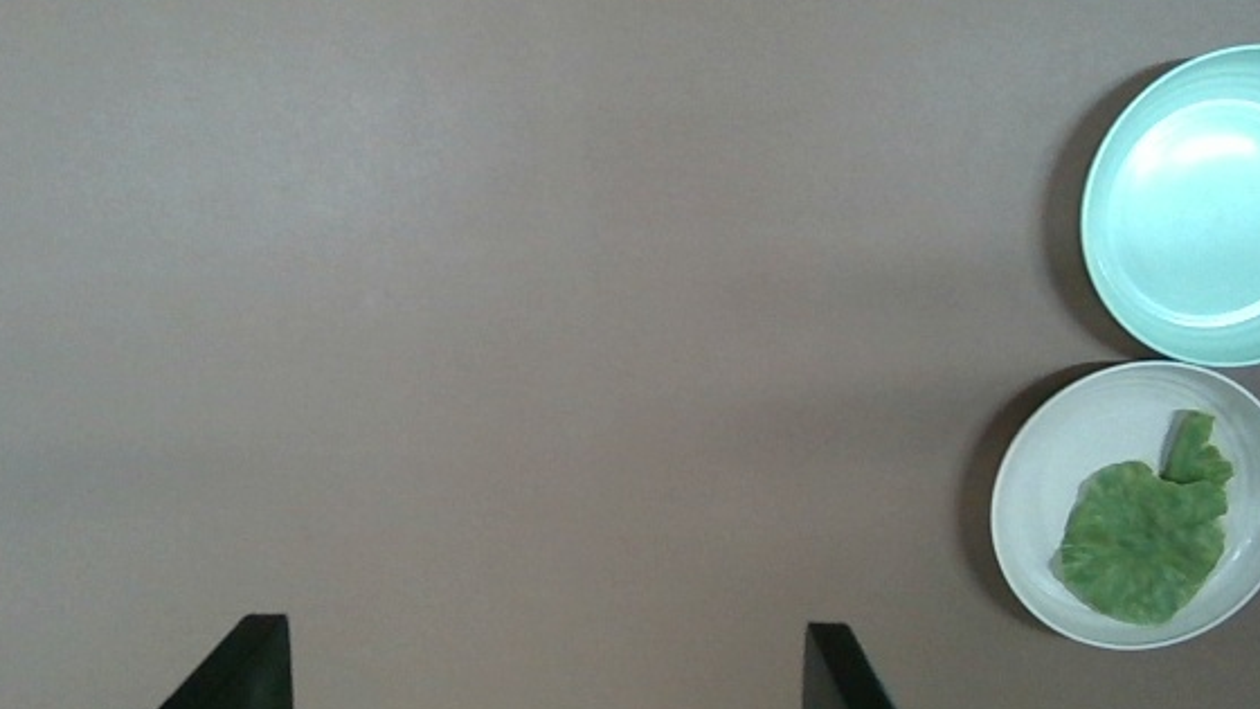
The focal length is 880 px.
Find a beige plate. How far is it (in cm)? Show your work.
Pixel: (1047, 485)
Edge pixels: (1144, 361), (1144, 649)
Size in the image = 649 - 361 = 288 px
True size ~ 19.8 cm
Distance from the camera = focal length * true size / size in the image = 880 * 19.8 / 288 = 60.5 cm
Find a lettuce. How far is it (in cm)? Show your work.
Pixel: (1150, 541)
Edge pixels: (1080, 598), (1223, 455)
Size in the image = sqrt((1223 - 1080)**2 + (598 - 455)**2) = 202 px
True size ~ 13.1 cm
Distance from the camera = focal length * true size / size in the image = 880 * 13.1 / 202 = 57.1 cm
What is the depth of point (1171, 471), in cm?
57.6
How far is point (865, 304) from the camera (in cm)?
57.3
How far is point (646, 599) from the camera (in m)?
0.607
